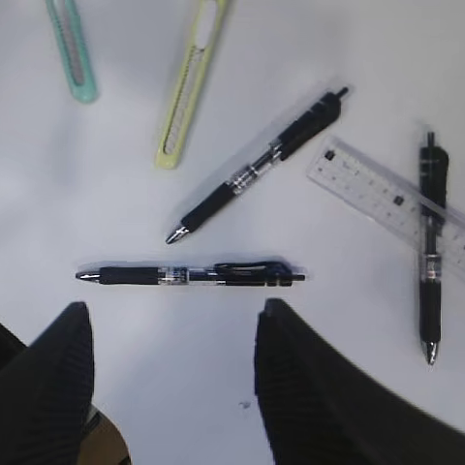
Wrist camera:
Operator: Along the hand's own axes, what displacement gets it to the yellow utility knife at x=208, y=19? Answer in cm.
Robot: right: 2.7, then up: 6.0, then forward: 21.1
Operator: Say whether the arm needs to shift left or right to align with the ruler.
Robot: right
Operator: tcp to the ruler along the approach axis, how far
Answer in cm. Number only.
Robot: 17.7
